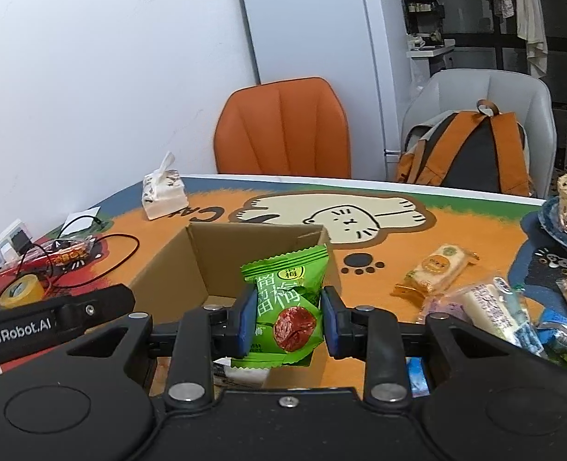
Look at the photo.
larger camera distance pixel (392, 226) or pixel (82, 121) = Pixel (82, 121)
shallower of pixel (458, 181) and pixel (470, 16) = Pixel (458, 181)
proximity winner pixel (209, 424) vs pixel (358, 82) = Pixel (209, 424)
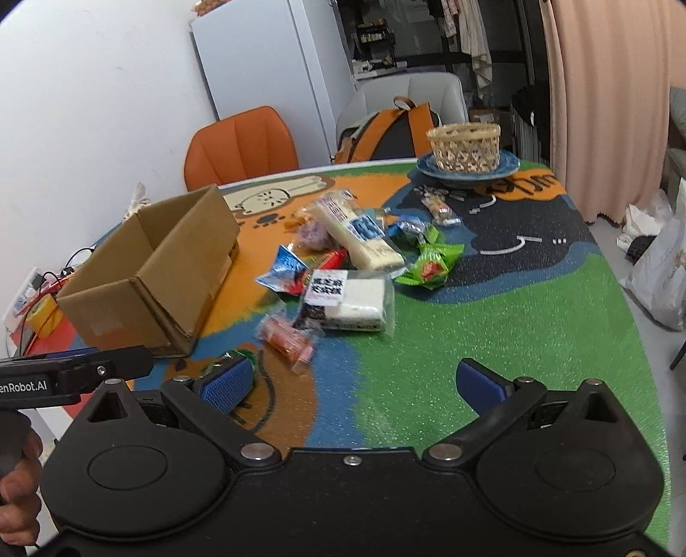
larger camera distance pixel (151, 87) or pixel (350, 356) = Pixel (151, 87)
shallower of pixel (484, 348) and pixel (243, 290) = Pixel (484, 348)
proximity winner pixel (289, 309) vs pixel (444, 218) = Pixel (289, 309)
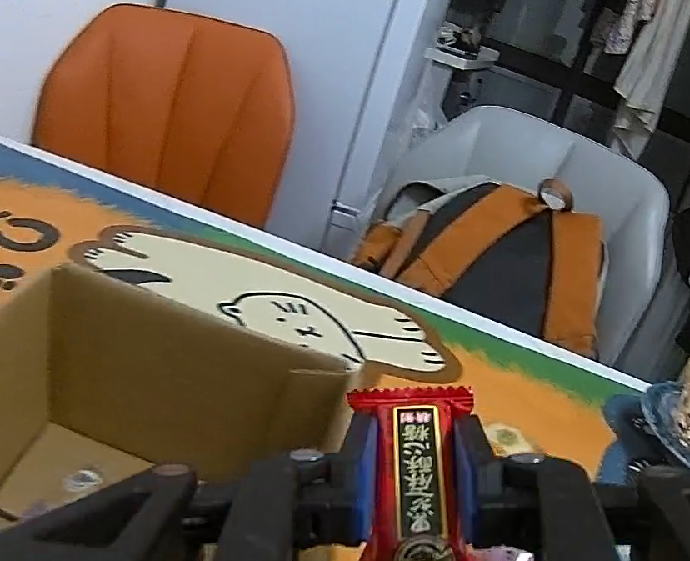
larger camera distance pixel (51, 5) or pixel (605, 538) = Pixel (51, 5)
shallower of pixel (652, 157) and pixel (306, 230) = Pixel (306, 230)
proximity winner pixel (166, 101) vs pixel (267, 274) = Pixel (267, 274)
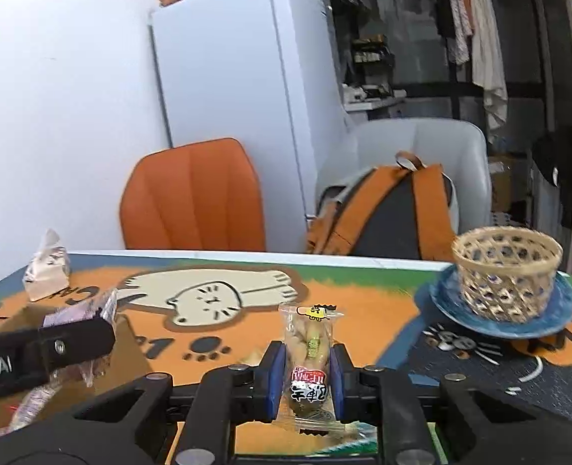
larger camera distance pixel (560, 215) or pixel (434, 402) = Pixel (560, 215)
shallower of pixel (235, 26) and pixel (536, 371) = Pixel (536, 371)
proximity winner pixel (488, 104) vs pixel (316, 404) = Pixel (316, 404)
